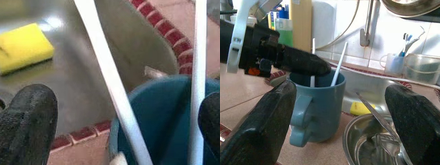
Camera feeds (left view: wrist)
| measured distance the surface at (81, 41) to the yellow sponge at pixel (18, 46) (centimeters) | 10.6 |
| the yellow sponge at pixel (18, 46) camera distance (centimeters) | 44.6 |
| depth at the surface at (34, 103) (centimeters) | 8.6 |
| the surface at (46, 136) vs the surface at (18, 65) nearer | surface at (46, 136) |
| the surface at (7, 50) distance to camera (centimeters) | 43.8 |
| 3D distance between the surface at (7, 50) and the surface at (18, 65) (centimeters) | 3.0 |
